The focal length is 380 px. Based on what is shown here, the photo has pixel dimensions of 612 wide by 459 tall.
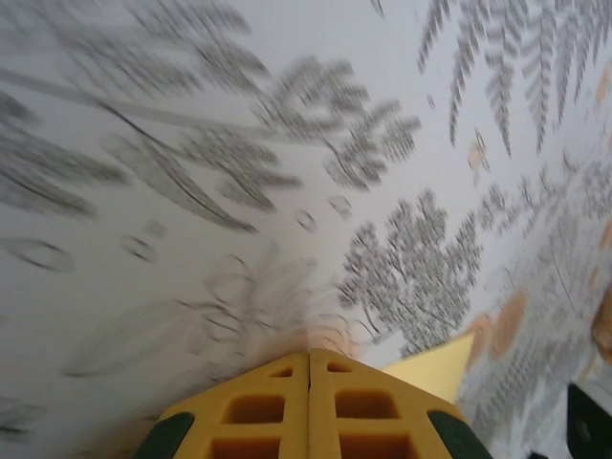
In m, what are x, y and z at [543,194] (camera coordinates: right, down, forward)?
(0.114, -0.017, 0.177)

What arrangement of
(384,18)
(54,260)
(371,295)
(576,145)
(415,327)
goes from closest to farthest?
1. (54,260)
2. (384,18)
3. (371,295)
4. (415,327)
5. (576,145)

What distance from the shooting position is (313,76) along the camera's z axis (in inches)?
2.87

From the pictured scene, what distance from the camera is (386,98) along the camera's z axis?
8.8cm

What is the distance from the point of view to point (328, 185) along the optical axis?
0.084 meters

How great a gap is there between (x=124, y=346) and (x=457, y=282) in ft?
0.387

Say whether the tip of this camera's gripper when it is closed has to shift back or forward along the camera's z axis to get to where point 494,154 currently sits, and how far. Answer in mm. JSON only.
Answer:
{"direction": "forward", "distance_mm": 39}

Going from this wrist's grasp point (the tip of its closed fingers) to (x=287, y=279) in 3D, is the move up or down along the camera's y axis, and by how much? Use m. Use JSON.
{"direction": "up", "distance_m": 0.024}

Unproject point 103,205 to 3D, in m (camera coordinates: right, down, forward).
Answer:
(-0.029, -0.004, 0.055)

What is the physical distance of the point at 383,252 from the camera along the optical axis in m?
0.104

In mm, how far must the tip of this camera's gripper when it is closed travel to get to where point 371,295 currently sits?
27

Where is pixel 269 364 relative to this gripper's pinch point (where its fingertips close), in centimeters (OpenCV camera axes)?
(-0.9, -0.5, -1.1)

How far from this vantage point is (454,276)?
0.138 meters

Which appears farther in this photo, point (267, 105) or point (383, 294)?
point (383, 294)

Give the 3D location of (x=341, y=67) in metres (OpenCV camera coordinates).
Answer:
(0.008, -0.033, 0.077)

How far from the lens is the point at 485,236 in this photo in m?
0.146

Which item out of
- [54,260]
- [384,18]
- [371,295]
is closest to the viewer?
[54,260]

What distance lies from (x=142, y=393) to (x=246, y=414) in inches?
0.78

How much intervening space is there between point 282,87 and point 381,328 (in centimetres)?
7.7

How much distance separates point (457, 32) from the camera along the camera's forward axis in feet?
0.324

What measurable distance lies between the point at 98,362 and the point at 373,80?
0.077 metres

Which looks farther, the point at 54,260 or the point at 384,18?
the point at 384,18

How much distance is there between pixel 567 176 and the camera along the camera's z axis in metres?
0.193

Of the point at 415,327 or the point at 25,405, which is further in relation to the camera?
the point at 415,327

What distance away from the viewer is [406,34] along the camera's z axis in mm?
86

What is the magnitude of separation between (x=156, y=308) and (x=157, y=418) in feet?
0.076

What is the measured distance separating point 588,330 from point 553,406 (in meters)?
0.082
